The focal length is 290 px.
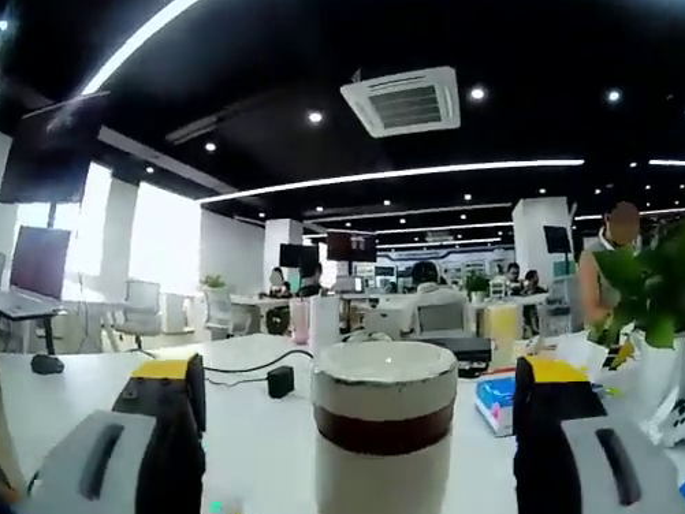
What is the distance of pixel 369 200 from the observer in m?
5.771

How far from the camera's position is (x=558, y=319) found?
547mm

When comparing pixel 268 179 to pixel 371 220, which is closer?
pixel 268 179

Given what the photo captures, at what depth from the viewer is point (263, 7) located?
1538mm

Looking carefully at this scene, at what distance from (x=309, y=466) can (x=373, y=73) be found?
286.5 centimetres

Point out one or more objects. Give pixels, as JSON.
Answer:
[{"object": "desk", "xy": [81, 410]}]

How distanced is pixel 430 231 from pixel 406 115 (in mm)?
3171

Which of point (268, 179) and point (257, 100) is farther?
point (268, 179)

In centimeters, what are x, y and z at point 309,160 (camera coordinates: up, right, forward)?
(147.6, -51.4, 425.1)

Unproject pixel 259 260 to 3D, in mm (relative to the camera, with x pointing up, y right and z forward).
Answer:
(-98, -1916, 6462)

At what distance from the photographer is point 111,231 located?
11.427ft

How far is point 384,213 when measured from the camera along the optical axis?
558.6 centimetres

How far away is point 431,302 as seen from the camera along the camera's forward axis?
2.138 m

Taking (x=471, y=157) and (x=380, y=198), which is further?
(x=380, y=198)

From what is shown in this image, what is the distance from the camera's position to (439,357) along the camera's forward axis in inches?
4.35

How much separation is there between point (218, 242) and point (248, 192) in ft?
4.290

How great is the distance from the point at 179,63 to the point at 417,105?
2.410 metres

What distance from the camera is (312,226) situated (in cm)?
621.3
